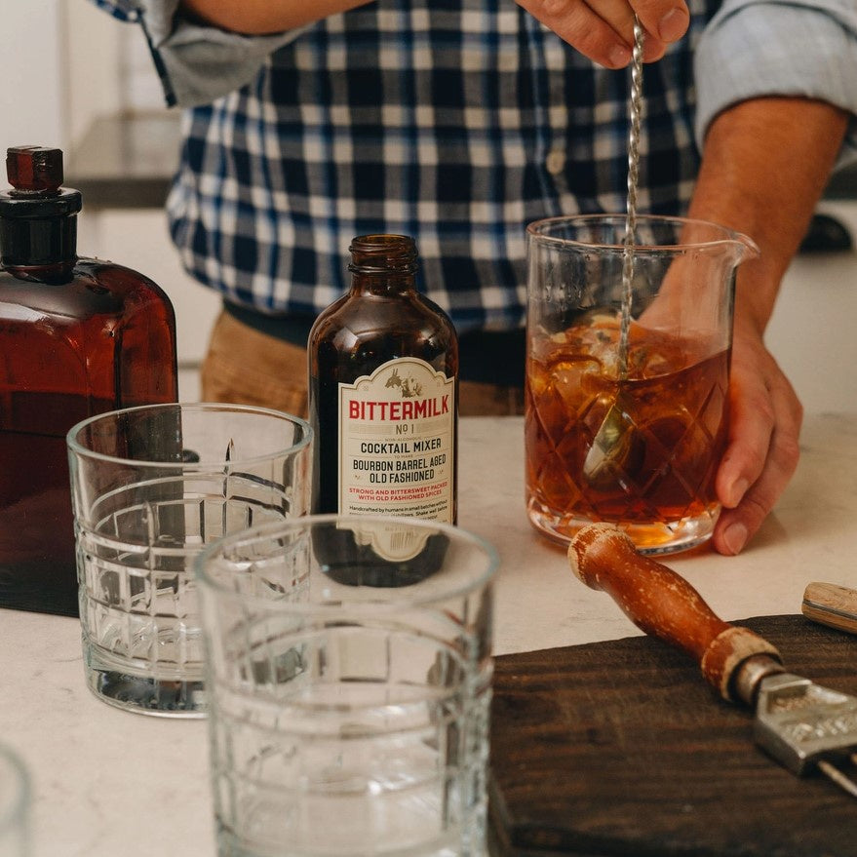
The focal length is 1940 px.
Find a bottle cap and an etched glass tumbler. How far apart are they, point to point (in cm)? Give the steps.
Bottle cap: at (34, 169), depth ≈ 74.3 cm
Etched glass tumbler: at (165, 529), depth ≈ 71.4 cm
Gap across the image ≈ 14.7 cm
Depth gap = 74.3 - 71.4 = 2.9 cm
Distance = √(gap across the image² + depth gap²) = √(14.7² + 2.9²) = 15.0 cm
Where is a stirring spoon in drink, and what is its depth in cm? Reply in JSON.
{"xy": [618, 421], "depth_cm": 81.2}
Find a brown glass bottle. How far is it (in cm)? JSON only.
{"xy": [384, 391], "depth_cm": 76.6}
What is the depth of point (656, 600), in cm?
70.9
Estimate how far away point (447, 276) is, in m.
1.113
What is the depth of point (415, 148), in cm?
110.7
